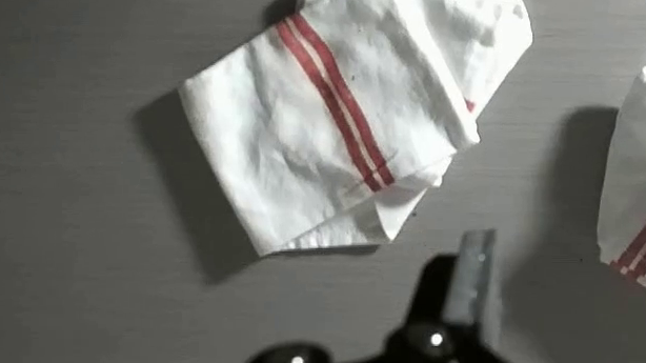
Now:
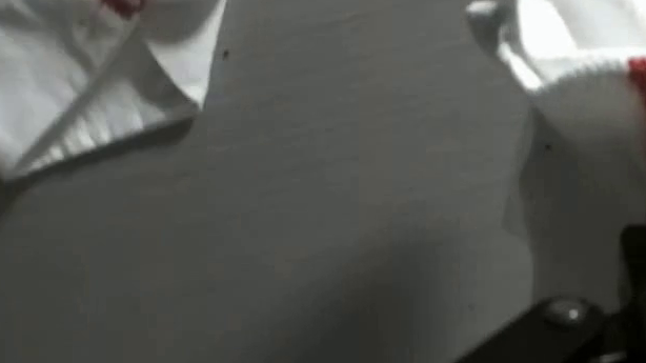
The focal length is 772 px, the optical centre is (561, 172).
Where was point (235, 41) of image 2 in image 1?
[426, 212]
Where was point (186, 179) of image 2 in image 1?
[366, 278]
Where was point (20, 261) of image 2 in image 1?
[239, 300]
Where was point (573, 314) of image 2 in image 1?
on the gripper
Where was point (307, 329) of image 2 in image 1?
out of view
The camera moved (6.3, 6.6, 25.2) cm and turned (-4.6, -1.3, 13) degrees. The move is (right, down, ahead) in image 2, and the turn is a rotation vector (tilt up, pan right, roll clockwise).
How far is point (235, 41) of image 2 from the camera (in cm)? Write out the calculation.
Match in image 1: (426, 212)
Lens distortion: small
Corrected for the turn = (426, 212) rotated by (4.6, 1.3, -13) degrees = (450, 178)
Shift in x = 450 − 235 = 215 px
Pixels from centre = 450 − 561 = -111 px
Depth = (focal length × move right − pixels from centre × move ahead) ÷ shift = (772 × 6.3 − (-111) × 25.2) ÷ 215 = (4863.6 − (-2797.2)) ÷ 215 = 7660.8 ÷ 215 = 35.6 cm
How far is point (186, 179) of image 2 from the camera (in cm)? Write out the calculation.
Match in image 1: (366, 278)
Lens distortion: small
Corrected for the turn = (366, 278) rotated by (4.6, 1.3, -13) degrees = (408, 254)
Shift in x = 408 − 186 = 222 px
Pixels from centre = 408 − 561 = -153 px
Depth = (focal length × move right − pixels from centre × move ahead) ÷ shift = (772 × 6.3 − (-153) × 25.2) ÷ 222 = (4863.6 − (-3855.6)) ÷ 222 = 8719.2 ÷ 222 = 39.3 cm
